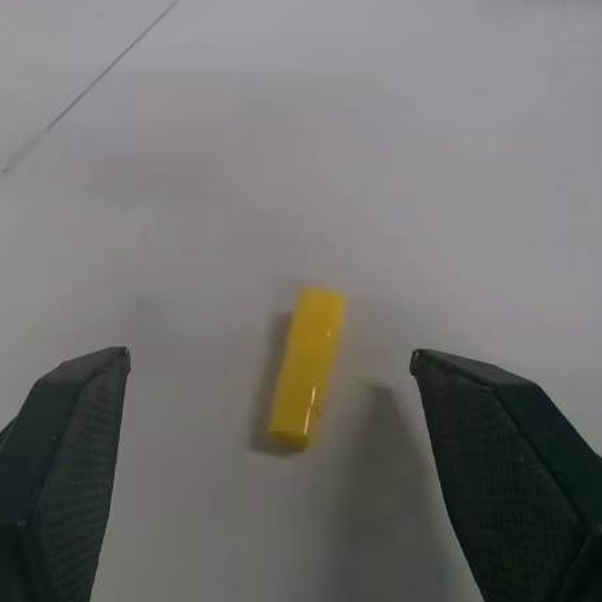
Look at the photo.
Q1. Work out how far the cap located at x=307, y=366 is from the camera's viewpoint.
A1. 11.1 centimetres

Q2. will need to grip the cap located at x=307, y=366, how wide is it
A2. 1.1 centimetres

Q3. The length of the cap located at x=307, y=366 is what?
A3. 3.6 centimetres

